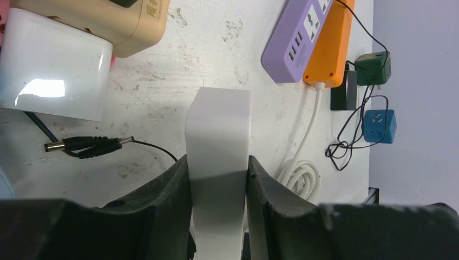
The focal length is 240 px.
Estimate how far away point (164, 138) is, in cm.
20.0
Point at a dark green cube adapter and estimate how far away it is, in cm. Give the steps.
Pixel: (368, 62)
Edge pixels: (371, 53), (374, 84)
Size in pixels = sqrt((374 - 371)**2 + (84 - 53)**2) = 31 px
Physical size ~ 6.7 cm
Distance from the camera = focal length * physical size / size in pixels = 240 * 6.7 / 31 = 51.9 cm
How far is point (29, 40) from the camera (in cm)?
9.7
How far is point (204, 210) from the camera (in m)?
0.136
